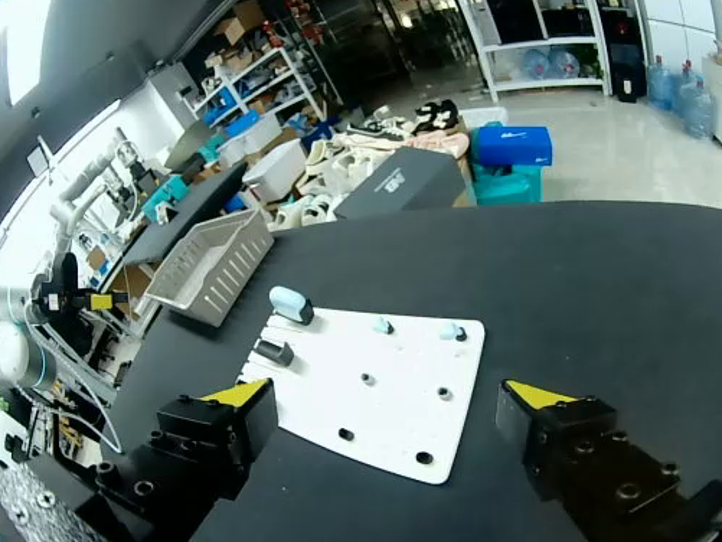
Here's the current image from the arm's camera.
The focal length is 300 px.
Q: Nearer to camera: pixel column 153, row 199, or pixel column 446, row 522?
A: pixel column 446, row 522
Q: Nearer to camera: pixel column 143, row 146, or pixel column 229, row 49?
A: pixel column 229, row 49
Q: Nearer to camera: pixel column 265, row 123, or pixel column 437, row 55?
A: pixel column 265, row 123
Q: At what distance from the camera does pixel column 630, row 130 appear?
A: approximately 4.4 ft
Q: How far do you reckon pixel column 265, row 123 is from pixel column 143, row 146?
A: approximately 9.4 ft
